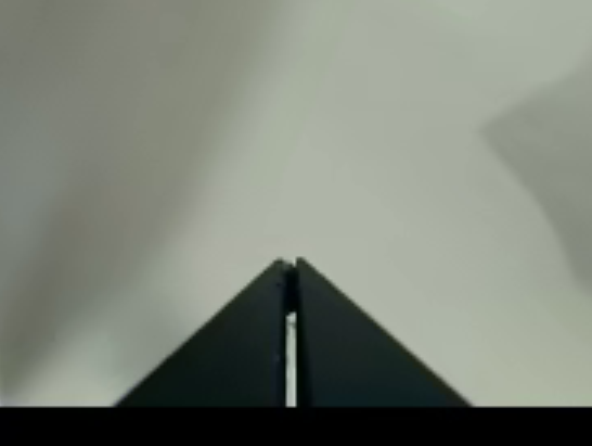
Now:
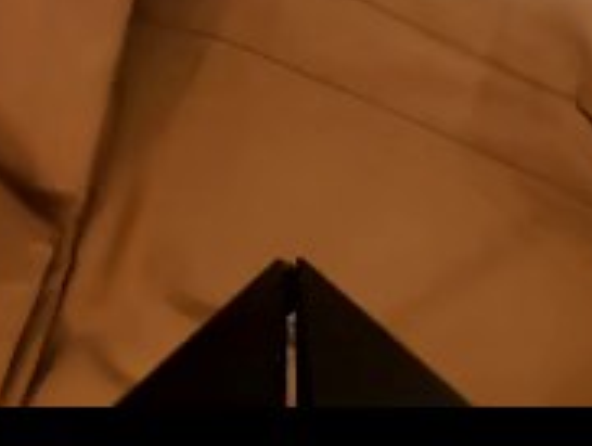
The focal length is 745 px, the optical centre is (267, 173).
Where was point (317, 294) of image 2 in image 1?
on the gripper
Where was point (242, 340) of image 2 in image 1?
on the gripper
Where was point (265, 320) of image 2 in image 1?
on the gripper
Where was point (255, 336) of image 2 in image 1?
on the gripper
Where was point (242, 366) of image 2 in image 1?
on the gripper
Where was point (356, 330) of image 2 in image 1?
on the gripper
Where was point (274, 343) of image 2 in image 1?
on the gripper
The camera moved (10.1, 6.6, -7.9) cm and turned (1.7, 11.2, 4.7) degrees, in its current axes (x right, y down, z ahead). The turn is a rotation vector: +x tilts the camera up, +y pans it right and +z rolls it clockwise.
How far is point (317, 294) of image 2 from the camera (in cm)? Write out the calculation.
In image 1: it moves with the camera, so can't triangulate
Depth by eye ~ 14.5 cm
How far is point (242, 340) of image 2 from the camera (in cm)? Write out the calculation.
In image 1: it moves with the camera, so can't triangulate
Depth by eye ~ 12.4 cm
